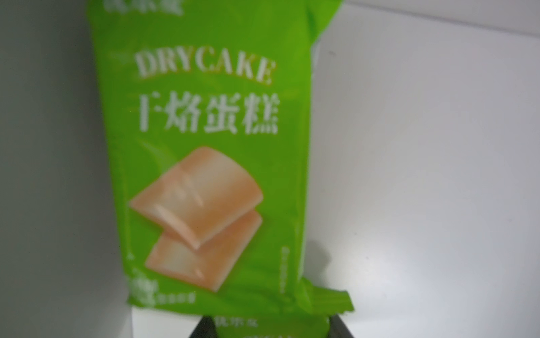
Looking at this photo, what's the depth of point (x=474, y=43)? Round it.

Approx. 0.07 meters

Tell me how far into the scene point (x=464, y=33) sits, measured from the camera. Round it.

Approx. 0.07 meters

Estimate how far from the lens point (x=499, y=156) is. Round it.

Approx. 0.07 meters

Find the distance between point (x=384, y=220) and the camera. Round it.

Approx. 0.08 meters

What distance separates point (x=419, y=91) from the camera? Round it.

Approx. 0.07 meters

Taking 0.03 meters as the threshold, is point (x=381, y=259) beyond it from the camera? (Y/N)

Y

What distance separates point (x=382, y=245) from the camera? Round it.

Approx. 0.08 meters

